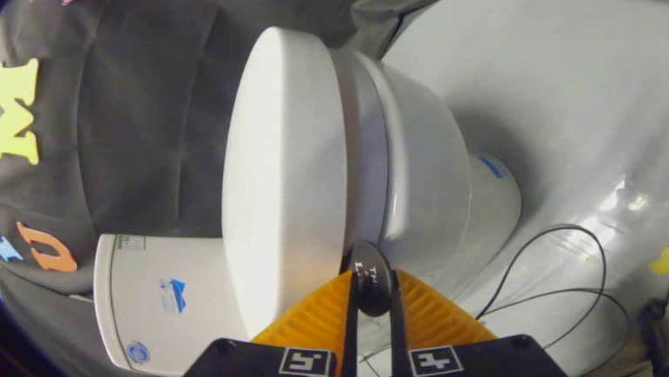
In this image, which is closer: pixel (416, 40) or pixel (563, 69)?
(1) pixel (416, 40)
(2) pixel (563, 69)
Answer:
(2) pixel (563, 69)
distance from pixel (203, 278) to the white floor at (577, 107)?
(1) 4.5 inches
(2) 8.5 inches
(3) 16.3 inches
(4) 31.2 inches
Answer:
(4) 31.2 inches
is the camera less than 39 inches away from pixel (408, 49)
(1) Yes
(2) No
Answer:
(1) Yes
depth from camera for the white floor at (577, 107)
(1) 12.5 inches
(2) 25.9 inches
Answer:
(1) 12.5 inches
